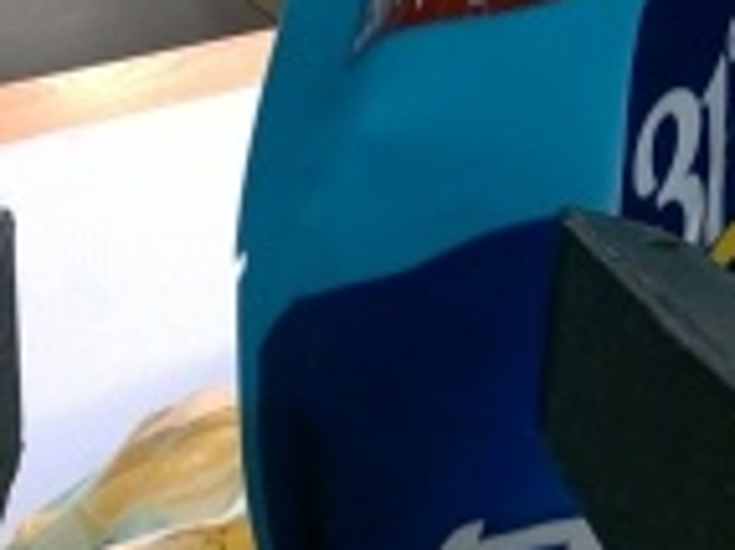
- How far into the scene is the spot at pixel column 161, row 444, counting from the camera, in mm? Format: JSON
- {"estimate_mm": 258}
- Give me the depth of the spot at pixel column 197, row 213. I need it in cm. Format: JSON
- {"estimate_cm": 48.7}
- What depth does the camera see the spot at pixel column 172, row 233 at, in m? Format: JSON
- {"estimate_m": 0.472}
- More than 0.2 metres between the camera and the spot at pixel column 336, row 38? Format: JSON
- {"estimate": false}
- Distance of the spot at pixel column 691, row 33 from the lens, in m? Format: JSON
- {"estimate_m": 0.144}
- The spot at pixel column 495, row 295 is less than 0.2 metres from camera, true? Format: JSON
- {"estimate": true}
